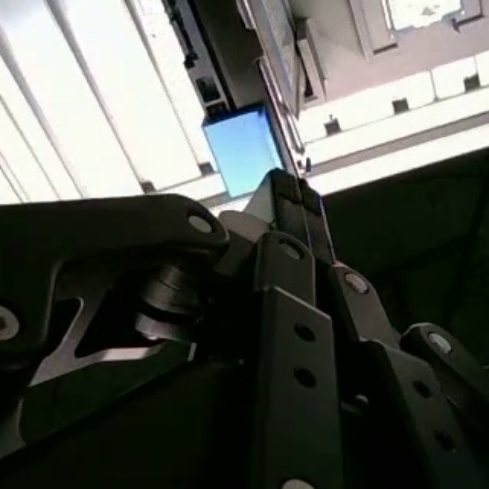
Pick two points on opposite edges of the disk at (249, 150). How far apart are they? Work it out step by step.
True size ≈ 2.0 cm
Edge pixels: (215, 162), (274, 143)
Apparent size = √((274 − 215)² + (162 − 143)²) = 62 px
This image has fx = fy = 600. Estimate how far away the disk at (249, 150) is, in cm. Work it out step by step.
Depth = focal length × true size / apparent size = 600 × 2.0 / 62 = 19.4 cm
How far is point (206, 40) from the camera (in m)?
0.177
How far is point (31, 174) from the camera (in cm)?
37.8
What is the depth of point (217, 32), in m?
0.175
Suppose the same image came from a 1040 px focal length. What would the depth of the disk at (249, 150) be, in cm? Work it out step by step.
Depth = focal length × true size / apparent size = 1040 × 2.0 / 62 = 33.5 cm
